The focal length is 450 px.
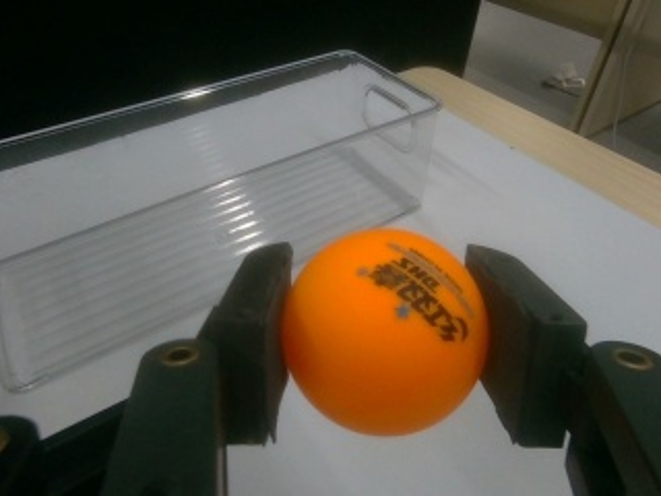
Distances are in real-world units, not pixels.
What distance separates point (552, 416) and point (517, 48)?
2.615 m

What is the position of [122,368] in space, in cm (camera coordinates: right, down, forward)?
(-10.0, 5.9, 21.8)

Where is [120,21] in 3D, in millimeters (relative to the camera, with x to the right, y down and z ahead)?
(-388, -419, 831)

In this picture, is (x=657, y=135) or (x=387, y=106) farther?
(x=657, y=135)

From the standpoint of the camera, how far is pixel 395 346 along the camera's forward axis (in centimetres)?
6.7

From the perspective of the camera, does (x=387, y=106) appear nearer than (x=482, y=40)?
Yes

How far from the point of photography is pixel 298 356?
0.077 m

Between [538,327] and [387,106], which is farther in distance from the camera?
[387,106]

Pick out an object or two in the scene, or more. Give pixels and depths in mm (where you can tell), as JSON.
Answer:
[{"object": "clear plastic bin", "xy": [155, 207]}, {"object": "orange ball", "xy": [385, 329], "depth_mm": 68}]

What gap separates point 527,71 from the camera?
6.854 feet

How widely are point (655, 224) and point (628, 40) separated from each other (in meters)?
1.446

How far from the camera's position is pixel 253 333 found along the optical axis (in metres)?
0.069

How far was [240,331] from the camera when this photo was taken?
0.069 meters

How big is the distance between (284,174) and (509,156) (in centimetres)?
20.9

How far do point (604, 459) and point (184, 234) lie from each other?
0.617ft

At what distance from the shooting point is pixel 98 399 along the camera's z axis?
0.678ft

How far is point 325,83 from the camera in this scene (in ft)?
1.027

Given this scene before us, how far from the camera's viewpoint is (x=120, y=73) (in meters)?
0.891
